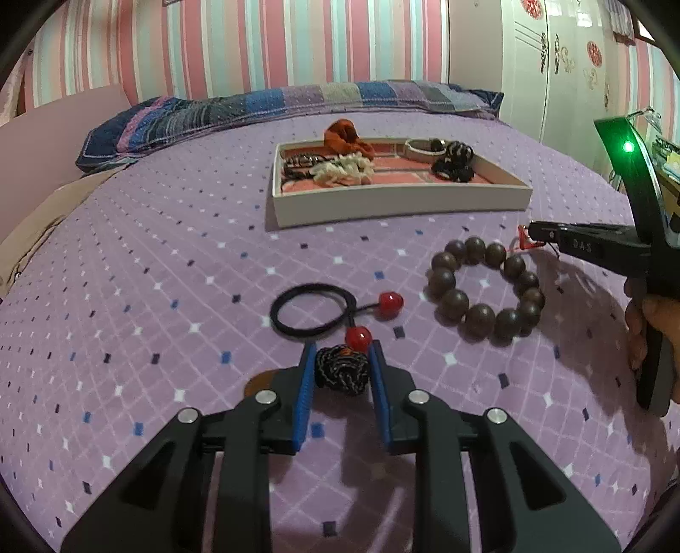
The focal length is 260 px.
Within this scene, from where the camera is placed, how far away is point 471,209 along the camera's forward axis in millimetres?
270

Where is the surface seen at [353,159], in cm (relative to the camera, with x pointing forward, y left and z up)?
(33.0, -1.7, 16.2)

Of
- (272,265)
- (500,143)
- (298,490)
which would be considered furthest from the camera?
(500,143)

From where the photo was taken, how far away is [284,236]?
0.237 meters

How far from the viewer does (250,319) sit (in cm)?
16.5

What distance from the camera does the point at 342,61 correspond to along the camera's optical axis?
1.237 metres

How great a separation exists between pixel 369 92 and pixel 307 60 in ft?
2.306

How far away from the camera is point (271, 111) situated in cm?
87.5

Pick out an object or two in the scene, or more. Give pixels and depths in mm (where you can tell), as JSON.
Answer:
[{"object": "dark braided bracelet", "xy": [341, 371]}, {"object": "brown wooden bead bracelet", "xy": [485, 292]}, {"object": "white tray", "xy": [400, 202], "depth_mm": 250}]

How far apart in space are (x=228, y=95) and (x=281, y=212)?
1640mm

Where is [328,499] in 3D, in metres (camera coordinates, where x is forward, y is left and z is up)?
(0.085, 0.005, -0.097)

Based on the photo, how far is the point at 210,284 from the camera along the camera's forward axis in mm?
189

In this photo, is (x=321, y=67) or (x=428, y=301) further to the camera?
(x=321, y=67)

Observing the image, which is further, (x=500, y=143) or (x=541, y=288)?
(x=500, y=143)

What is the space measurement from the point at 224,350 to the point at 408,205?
0.696 ft

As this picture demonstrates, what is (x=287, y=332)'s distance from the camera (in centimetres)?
15.3

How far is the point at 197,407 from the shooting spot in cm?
11.6

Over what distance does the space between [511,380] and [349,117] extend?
0.940 metres
